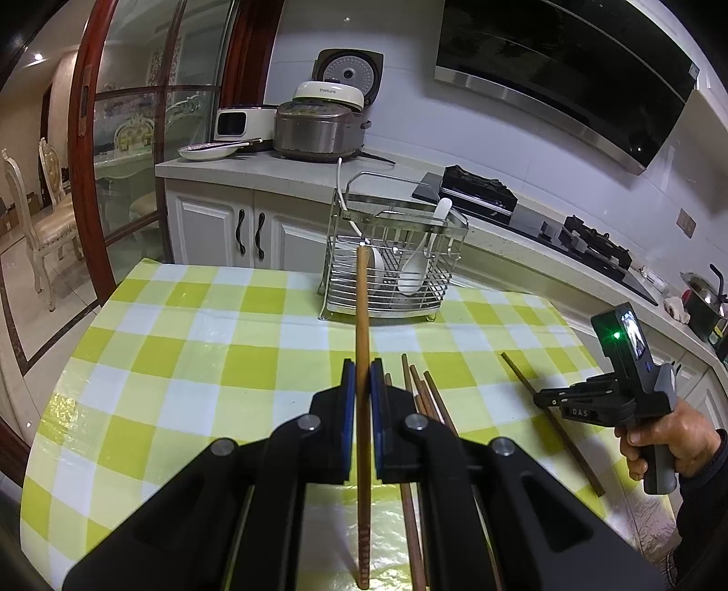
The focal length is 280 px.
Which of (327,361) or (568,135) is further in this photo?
(568,135)

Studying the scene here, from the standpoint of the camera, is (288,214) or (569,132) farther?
(569,132)

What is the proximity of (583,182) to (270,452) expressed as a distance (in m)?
1.271

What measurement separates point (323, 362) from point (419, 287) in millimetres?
144

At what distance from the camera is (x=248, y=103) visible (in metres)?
0.950

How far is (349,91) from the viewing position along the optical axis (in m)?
0.658

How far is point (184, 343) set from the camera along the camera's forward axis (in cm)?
27.1

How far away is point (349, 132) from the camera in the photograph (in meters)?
0.730

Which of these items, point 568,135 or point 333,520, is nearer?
point 333,520

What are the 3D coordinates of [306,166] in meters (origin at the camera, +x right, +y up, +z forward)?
(-0.153, 0.362, 0.689)

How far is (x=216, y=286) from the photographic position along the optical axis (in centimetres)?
36.4

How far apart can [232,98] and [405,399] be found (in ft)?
4.458

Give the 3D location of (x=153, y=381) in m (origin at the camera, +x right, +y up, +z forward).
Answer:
(-0.215, -0.084, 0.220)

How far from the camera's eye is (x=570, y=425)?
10.30 inches

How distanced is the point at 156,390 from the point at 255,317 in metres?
0.154

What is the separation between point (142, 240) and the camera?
2.659ft

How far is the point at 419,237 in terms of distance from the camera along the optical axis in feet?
0.950
